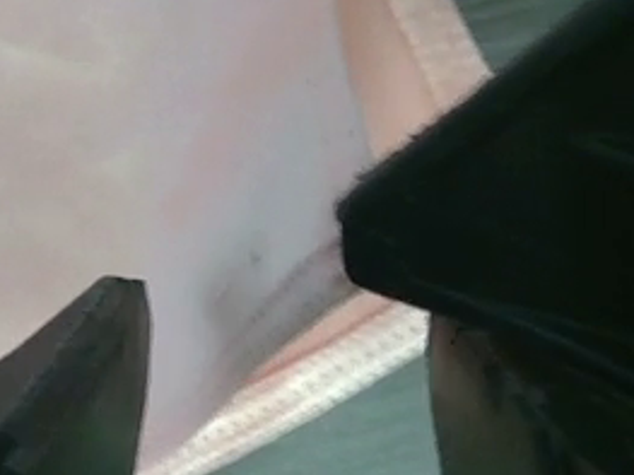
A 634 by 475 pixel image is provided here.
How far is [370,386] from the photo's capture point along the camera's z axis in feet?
0.693

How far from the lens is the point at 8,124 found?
189 mm

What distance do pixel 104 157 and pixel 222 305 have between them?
0.130 ft

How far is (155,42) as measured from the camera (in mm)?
188

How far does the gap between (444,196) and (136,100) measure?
0.338 feet

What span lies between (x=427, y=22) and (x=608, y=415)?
0.117m

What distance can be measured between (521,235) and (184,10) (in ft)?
0.358

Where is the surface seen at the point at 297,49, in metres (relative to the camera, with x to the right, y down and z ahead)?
(-0.004, -0.038, 0.191)

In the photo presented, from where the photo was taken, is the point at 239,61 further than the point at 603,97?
Yes

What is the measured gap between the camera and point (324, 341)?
0.206m

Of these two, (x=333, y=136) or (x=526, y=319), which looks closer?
(x=526, y=319)

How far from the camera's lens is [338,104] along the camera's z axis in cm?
19.5

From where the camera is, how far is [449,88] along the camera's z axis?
196 millimetres

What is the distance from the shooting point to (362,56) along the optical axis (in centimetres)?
19.3

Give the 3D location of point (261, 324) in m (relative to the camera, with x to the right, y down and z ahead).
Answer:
(-0.012, 0.018, 0.204)

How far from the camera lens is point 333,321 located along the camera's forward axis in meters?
0.205

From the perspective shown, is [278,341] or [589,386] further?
[278,341]

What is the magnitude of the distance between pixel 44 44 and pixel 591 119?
13.0cm

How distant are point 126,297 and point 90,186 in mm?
52

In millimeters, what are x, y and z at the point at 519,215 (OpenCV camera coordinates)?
(21, -2, 100)

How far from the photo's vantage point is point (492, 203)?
0.331ft
